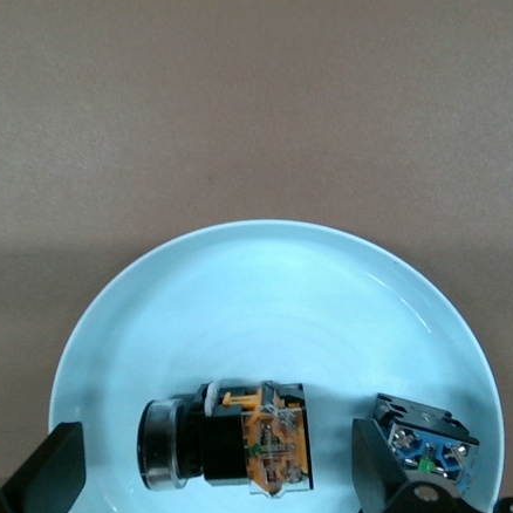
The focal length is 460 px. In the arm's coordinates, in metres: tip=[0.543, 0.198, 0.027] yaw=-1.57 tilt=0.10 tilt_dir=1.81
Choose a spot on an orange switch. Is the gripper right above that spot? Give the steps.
Orange switch: pixel (234, 450)
Going straight down, the gripper lands at: (224, 420)
Error right in the image ≈ 0.004 m
Error up in the image ≈ -0.011 m
Image right, in the arm's axes = (cos(yaw), sin(yaw)) = (cos(-1.57), sin(-1.57)) = (0.001, -1.000)
Image up, in the arm's axes = (-sin(yaw), cos(yaw)) = (1.000, 0.001)
Move = error right × image right + error up × image up = 0.004 × (0.001, -1.000) + (-0.011) × (1.000, 0.001) = (-0.011, -0.004) m
Target = tip + move = (0.543, 0.198) + (-0.011, -0.004) = (0.532, 0.194) m
Distance to move = √((-0.011)² + (-0.004)²) = 0.012 m
Lined up (within 0.02 m)? 0.012 < 0.02, so yes
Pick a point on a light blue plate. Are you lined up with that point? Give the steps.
Light blue plate: pixel (269, 288)
Going straight down, the gripper lands at: (224, 420)
Error right in the image ≈ 0.016 m
Error up in the image ≈ 0.045 m
Image right, in the arm's axes = (cos(yaw), sin(yaw)) = (cos(-1.57), sin(-1.57)) = (0.001, -1.000)
Image up, in the arm's axes = (-sin(yaw), cos(yaw)) = (1.000, 0.001)
Move = error right × image right + error up × image up = 0.016 × (0.001, -1.000) + 0.045 × (1.000, 0.001) = (0.045, -0.016) m
Target = tip + move = (0.543, 0.198) + (0.045, -0.016) = (0.588, 0.182) m
Distance to move = √(0.045² + (-0.016)²) = 0.048 m
Lined up (within 0.02 m)? 0.048 ≥ 0.02, so no
